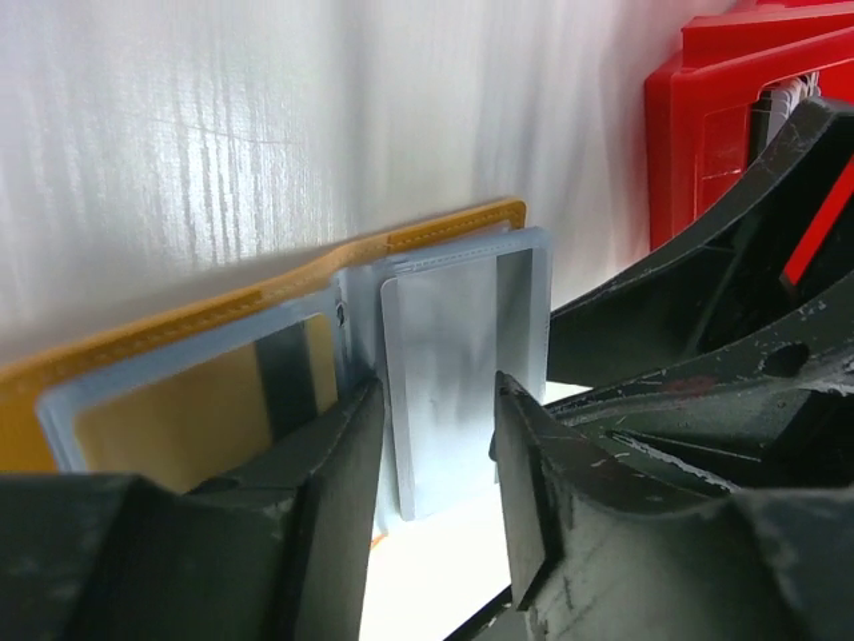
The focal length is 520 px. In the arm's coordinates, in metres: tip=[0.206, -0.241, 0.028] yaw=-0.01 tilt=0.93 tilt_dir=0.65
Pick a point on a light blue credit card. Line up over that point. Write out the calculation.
Light blue credit card: pixel (461, 347)
Going straight down, the gripper lands at: (421, 381)
Offset right in the image ≈ 0.015 m
Offset up in the image ≈ 0.006 m
Image right, in the arm's axes = (cos(yaw), sin(yaw)) = (cos(-0.01), sin(-0.01)) = (1.000, -0.010)
Image up, in the arm's axes = (-sin(yaw), cos(yaw)) = (0.010, 1.000)
Move = offset right × image right + offset up × image up = 0.015 × (1.000, -0.010) + 0.006 × (0.010, 1.000) = (0.015, 0.006) m
Goal = tip + move = (0.206, -0.241) + (0.015, 0.006) = (0.221, -0.235) m
Length of the move = √(0.015² + 0.006²) = 0.016 m
Lined up already (within 0.02 m)? 0.016 < 0.02, so yes
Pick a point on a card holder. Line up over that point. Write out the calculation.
Card holder: pixel (200, 327)
Going straight down, the gripper lands at: (421, 381)
Offset right in the image ≈ -0.056 m
Offset up in the image ≈ 0.030 m
Image right, in the arm's axes = (cos(yaw), sin(yaw)) = (cos(-0.01), sin(-0.01)) = (1.000, -0.010)
Image up, in the arm's axes = (-sin(yaw), cos(yaw)) = (0.010, 1.000)
Move = offset right × image right + offset up × image up = -0.056 × (1.000, -0.010) + 0.030 × (0.010, 1.000) = (-0.056, 0.031) m
Goal = tip + move = (0.206, -0.241) + (-0.056, 0.031) = (0.150, -0.210) m
Length of the move = √((-0.056)² + 0.031²) = 0.064 m
Lined up already (within 0.02 m)? 0.064 ≥ 0.02, so no
